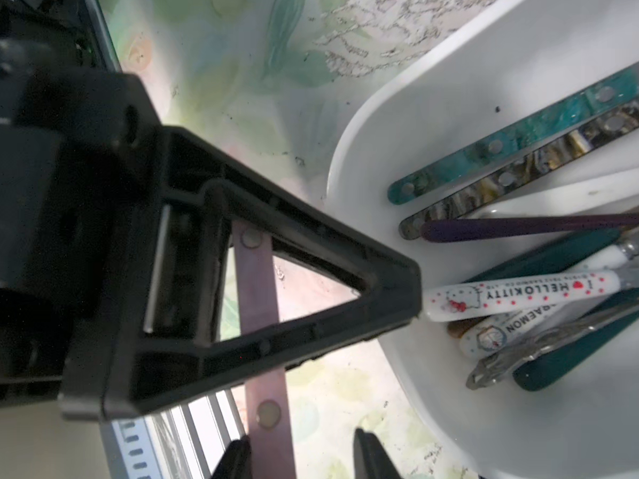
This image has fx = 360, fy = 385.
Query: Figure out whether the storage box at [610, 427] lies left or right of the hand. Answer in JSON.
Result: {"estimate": "right"}
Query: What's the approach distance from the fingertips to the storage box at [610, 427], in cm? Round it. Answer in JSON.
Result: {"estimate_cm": 4}
